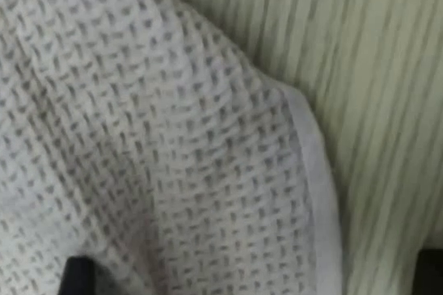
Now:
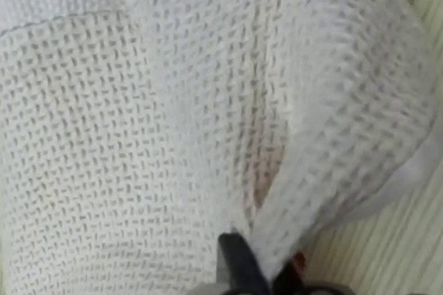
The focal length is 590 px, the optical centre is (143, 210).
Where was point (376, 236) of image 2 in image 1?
out of view
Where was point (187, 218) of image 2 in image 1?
out of view
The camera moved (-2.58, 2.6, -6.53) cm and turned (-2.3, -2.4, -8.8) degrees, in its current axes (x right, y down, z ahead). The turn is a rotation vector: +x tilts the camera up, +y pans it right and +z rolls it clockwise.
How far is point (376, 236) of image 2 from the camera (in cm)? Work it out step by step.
Same point in image 1: out of view, so can't triangulate
Depth by eye ≈ 23.3 cm
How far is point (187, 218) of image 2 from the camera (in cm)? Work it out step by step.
Same point in image 1: out of view, so can't triangulate
Depth by eye ≈ 21.3 cm
